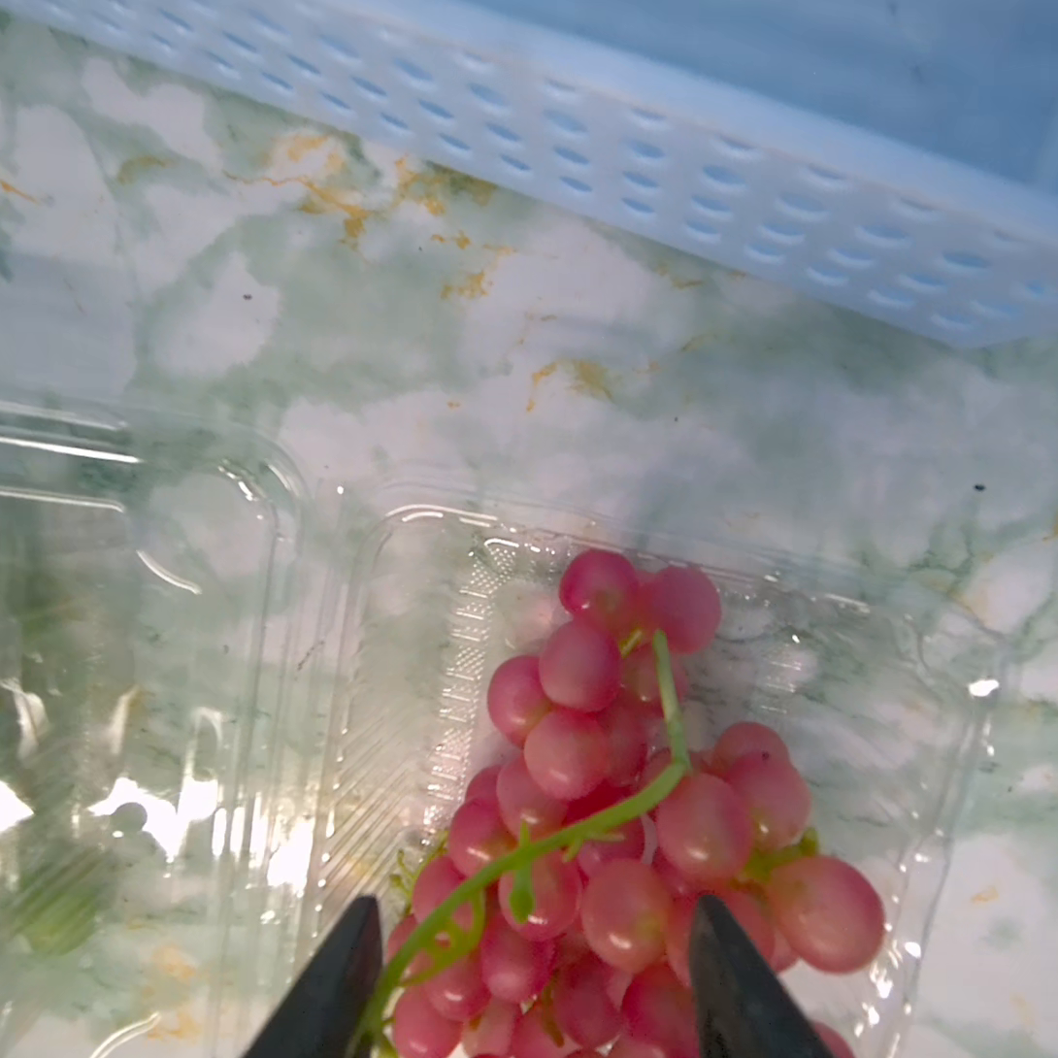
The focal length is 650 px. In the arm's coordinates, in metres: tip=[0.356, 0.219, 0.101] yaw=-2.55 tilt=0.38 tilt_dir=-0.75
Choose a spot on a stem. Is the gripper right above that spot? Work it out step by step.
Stem: pixel (633, 807)
Where the gripper would land: (539, 792)
Gap right in the picture ≈ 0.019 m
Gap up in the picture ≈ 0.002 m
Picture right, in the arm's axes = (cos(yaw), sin(yaw)) = (cos(-2.55), sin(-2.55)) = (-0.830, -0.558)
Picture up, in the arm's axes = (-sin(yaw), cos(yaw)) = (0.558, -0.830)
Move = gap right × picture right + gap up × picture up = 0.019 × (-0.830, -0.558) + 0.002 × (0.558, -0.830) = (-0.015, -0.012) m
Goal = tip + move = (0.356, 0.219) + (-0.015, -0.012) = (0.341, 0.207) m
Length of the move = √((-0.015)² + (-0.012)²) = 0.019 m
Lined up (within 0.02 m)? 0.019 < 0.02, so yes
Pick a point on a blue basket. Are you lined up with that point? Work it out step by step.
Blue basket: pixel (717, 115)
Where the gripper would land: (539, 792)
Gap right in the picture ≈ 0.026 m
Gap up in the picture ≈ 0.110 m
Picture right, in the arm's axes = (cos(yaw), sin(yaw)) = (cos(-2.55), sin(-2.55)) = (-0.830, -0.558)
Picture up, in the arm's axes = (-sin(yaw), cos(yaw)) = (0.558, -0.830)
Move = gap right × picture right + gap up × picture up = 0.026 × (-0.830, -0.558) + 0.110 × (0.558, -0.830) = (0.040, -0.106) m
Goal = tip + move = (0.356, 0.219) + (0.040, -0.106) = (0.396, 0.113) m
Length of the move = √(0.040² + (-0.106)²) = 0.113 m
Lined up (within 0.02 m)? 0.113 ≥ 0.02, so no
